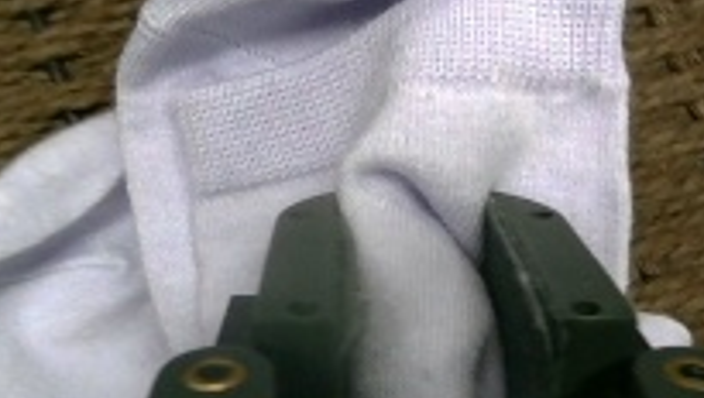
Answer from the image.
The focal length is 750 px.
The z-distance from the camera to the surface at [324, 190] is 113 mm.
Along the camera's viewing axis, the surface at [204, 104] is 116 mm out.
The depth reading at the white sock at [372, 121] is 104 mm.
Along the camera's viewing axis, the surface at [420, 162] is 98 mm out.
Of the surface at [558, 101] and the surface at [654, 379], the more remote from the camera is the surface at [558, 101].
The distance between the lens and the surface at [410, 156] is 98 mm.
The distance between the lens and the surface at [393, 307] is 93 mm.
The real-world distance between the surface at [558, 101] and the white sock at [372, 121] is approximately 26 mm.
